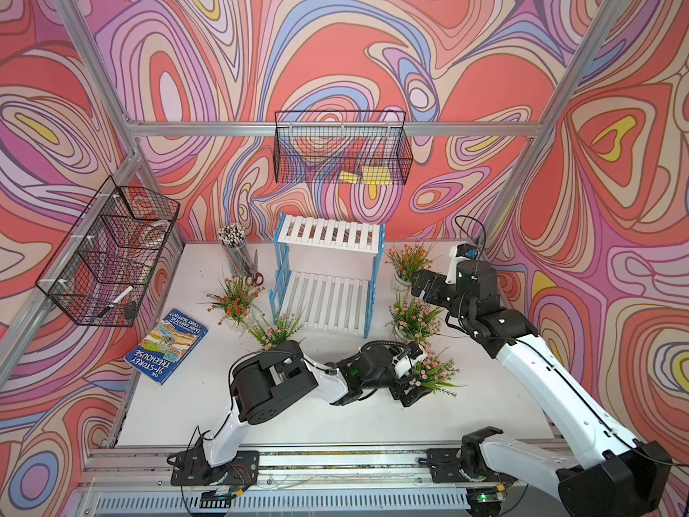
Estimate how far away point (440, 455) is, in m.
0.76
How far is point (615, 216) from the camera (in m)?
0.71
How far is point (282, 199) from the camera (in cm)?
112.5
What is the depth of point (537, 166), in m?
0.97
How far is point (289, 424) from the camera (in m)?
0.82
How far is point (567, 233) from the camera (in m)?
0.84
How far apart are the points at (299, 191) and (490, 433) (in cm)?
87.3
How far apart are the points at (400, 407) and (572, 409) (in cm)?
46.3
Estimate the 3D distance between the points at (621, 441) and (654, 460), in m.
0.03
